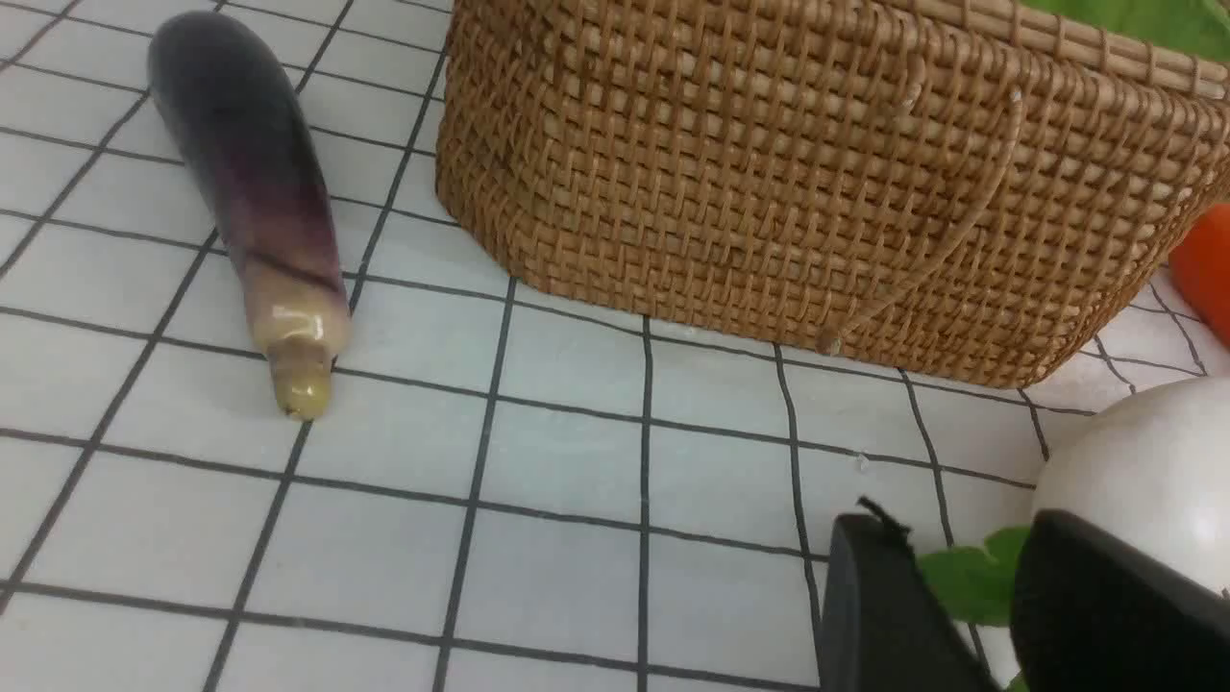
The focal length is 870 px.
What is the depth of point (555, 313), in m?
0.289
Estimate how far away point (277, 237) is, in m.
0.251
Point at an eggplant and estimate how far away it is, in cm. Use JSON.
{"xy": [250, 191], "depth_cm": 25.8}
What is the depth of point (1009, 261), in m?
0.264
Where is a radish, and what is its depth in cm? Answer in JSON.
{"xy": [1143, 472], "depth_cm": 24.1}
